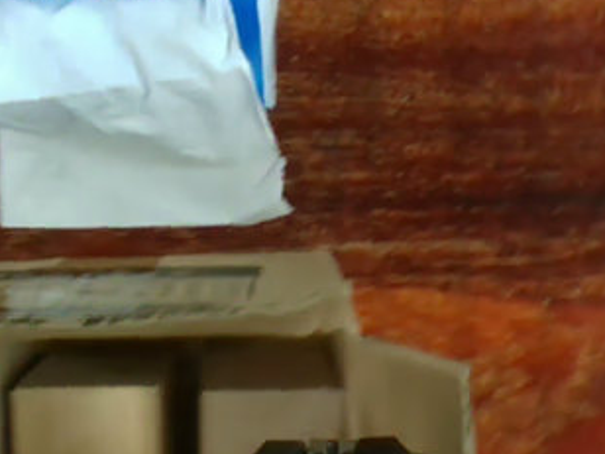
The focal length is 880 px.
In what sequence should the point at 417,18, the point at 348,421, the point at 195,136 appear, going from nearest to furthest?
the point at 348,421 < the point at 195,136 < the point at 417,18

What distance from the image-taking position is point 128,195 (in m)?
0.428

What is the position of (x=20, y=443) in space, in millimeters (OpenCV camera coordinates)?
(-118, 91, 379)

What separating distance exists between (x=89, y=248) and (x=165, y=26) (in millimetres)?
122

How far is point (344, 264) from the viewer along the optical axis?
1.435ft

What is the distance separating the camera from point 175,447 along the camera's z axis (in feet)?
1.329

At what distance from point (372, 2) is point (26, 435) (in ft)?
0.815

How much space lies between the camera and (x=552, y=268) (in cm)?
44.1

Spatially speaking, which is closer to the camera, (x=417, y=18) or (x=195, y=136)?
(x=195, y=136)

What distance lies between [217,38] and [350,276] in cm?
13.7

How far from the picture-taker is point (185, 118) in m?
0.384

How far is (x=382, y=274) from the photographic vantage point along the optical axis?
439 mm

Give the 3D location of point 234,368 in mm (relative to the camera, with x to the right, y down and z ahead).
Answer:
(-31, 64, 402)

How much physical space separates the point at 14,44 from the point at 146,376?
151mm

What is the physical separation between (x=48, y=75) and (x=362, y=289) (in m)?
0.178

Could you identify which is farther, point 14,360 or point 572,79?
point 572,79

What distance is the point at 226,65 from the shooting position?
1.205ft

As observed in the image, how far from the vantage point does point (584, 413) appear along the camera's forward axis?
0.451 metres

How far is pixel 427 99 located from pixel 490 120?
0.108 ft

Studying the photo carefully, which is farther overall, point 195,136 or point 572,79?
point 572,79

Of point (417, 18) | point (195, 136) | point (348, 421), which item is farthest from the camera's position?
point (417, 18)

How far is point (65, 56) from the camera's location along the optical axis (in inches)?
14.58

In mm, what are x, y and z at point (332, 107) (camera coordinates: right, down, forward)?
(15, -58, 428)
